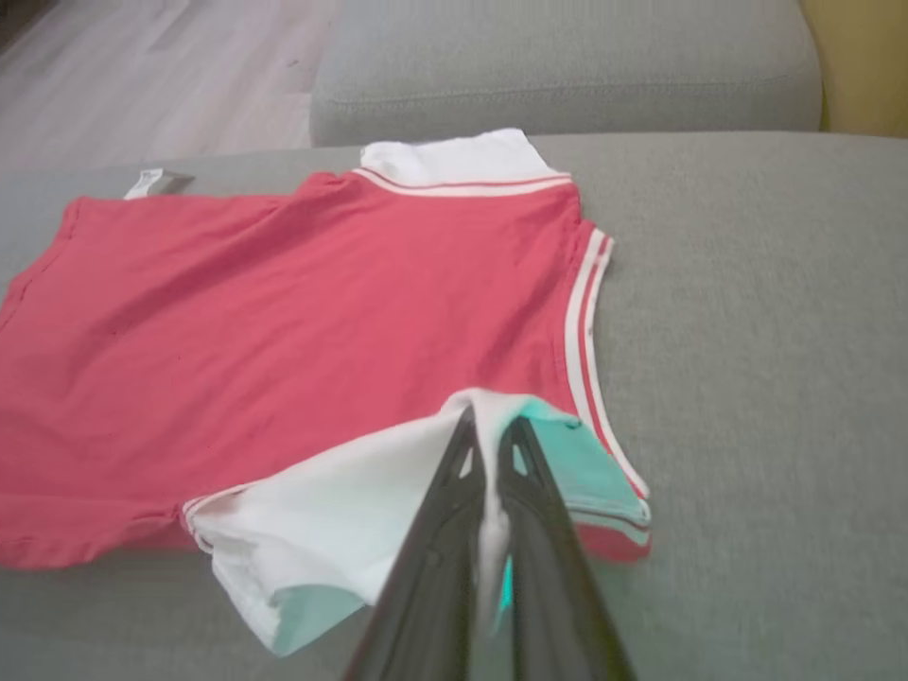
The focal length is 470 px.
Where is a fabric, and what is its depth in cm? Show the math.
Position in the image: (437, 69)
Edge pixels: (318, 73), (816, 57)
Apparent span = sqrt((816 - 318)^2 + (73 - 57)^2) = 498 px
True span ≈ 52.0 cm
Distance = focal length * true span / apparent span = 470 * 52.0 / 498 = 49.1 cm
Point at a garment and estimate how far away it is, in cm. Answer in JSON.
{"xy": [235, 329], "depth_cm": 28.6}
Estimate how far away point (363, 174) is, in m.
0.34
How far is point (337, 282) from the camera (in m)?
0.29
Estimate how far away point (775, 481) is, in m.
0.21
